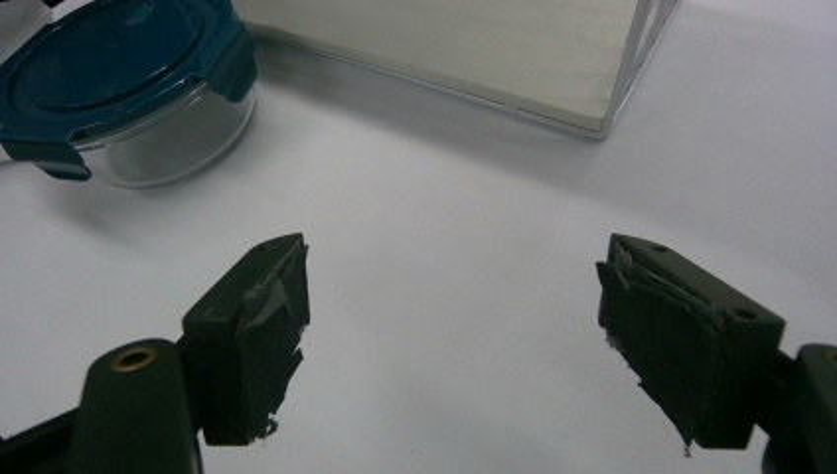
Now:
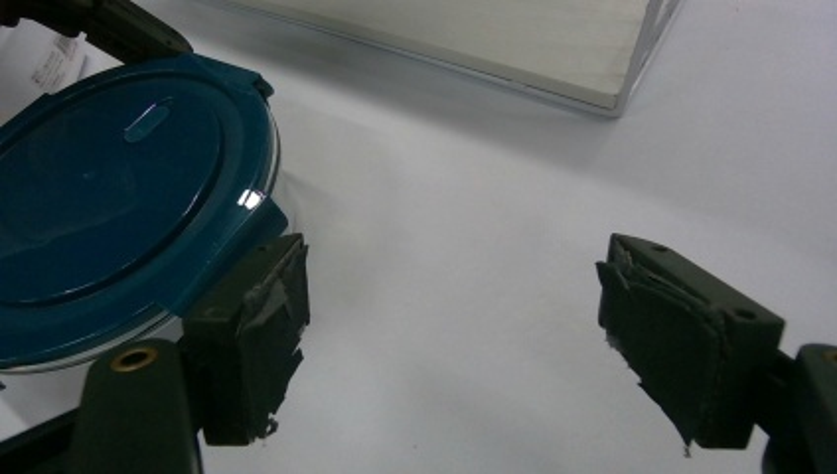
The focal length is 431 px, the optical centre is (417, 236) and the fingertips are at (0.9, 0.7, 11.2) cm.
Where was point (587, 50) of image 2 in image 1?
[574, 76]
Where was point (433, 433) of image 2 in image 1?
[429, 439]
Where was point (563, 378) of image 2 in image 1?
[558, 383]
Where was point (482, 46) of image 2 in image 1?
[474, 71]
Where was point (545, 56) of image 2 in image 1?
[534, 81]
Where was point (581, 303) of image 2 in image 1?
[574, 311]
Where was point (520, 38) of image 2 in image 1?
[510, 64]
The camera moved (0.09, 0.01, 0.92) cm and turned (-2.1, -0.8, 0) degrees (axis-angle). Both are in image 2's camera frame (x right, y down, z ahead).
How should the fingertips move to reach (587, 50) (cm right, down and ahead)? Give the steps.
In image 1: (574, 76)
Lens distortion: small
With the camera's turn undone = (574, 76) rotated by (2.1, 0.8, 0) degrees = (583, 57)
Disparity in y = 57 - 50 = 7 px, too small to triangulate
Estimated depth ≈ 24.8 cm
Right of the camera = (x - centre x) * depth / focal length = (587 - 417) * 24.8 / 431 = 9.8 cm
Down from the camera = (y - centre y) * depth / focal length = (50 - 236) * 24.8 / 431 = -10.7 cm
Offset = (right, down, depth) - fingertips = (9.8, -10.7, 24.8) - (0.9, 0.7, 11.2) = (8.9, -11.4, 13.6) cm
Between the fingers? no
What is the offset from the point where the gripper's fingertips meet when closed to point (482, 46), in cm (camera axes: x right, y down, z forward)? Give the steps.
In image 1: (474, 71)
Lens distortion: small
With the camera's turn undone = (474, 71) rotated by (2.1, 0.8, 0) degrees = (481, 52)
Disparity in y = 52 - 46 = 6 px, too small to triangulate
Estimated depth ≈ 26.3 cm
Right of the camera = (x - centre x) * depth / focal length = (482 - 417) * 26.3 / 431 = 4.0 cm
Down from the camera = (y - centre y) * depth / focal length = (46 - 236) * 26.3 / 431 = -11.6 cm
Offset = (right, down, depth) - fingertips = (4.0, -11.6, 26.3) - (0.9, 0.7, 11.2) = (3.1, -12.3, 15.1) cm
Between the fingers? no
